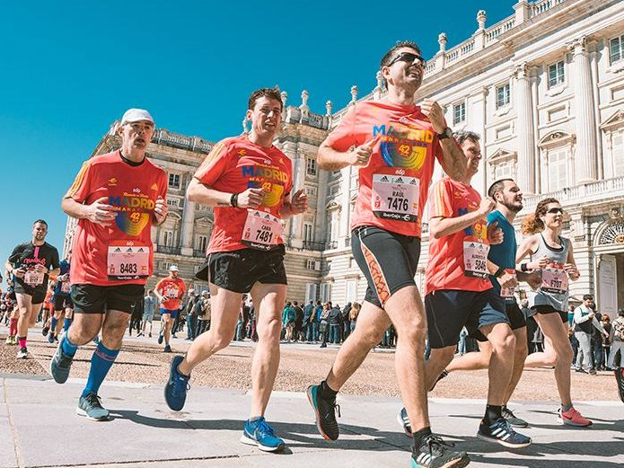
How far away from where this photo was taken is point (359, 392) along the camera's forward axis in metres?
5.93

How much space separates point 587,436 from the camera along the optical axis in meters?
3.59

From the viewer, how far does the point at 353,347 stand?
2954 millimetres

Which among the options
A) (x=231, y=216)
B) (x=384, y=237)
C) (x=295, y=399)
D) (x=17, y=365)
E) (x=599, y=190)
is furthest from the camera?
(x=599, y=190)

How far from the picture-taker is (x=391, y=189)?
2.79m

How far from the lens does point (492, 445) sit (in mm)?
3196

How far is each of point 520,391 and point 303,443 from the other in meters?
5.30

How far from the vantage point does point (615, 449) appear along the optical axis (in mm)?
3081

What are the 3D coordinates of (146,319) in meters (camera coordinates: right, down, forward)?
(-8.04, 4.19, 28.91)

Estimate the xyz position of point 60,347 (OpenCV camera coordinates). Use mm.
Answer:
(-1796, 814, 4309)

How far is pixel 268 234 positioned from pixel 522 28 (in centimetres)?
2930

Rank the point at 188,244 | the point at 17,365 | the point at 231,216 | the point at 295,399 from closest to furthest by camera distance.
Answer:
the point at 231,216 < the point at 295,399 < the point at 17,365 < the point at 188,244

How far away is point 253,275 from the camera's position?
135 inches

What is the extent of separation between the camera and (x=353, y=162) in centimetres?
276

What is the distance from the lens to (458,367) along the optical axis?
444 centimetres

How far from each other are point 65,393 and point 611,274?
2355 centimetres

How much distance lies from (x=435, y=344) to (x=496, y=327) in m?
0.40

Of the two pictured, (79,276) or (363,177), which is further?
(79,276)

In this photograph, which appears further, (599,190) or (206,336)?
(599,190)

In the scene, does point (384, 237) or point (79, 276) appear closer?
point (384, 237)

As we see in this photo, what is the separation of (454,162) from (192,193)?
1.74 meters

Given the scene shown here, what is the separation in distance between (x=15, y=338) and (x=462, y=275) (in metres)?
9.57

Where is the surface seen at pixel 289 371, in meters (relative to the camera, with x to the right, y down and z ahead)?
(-0.31, 2.08, 8.59)
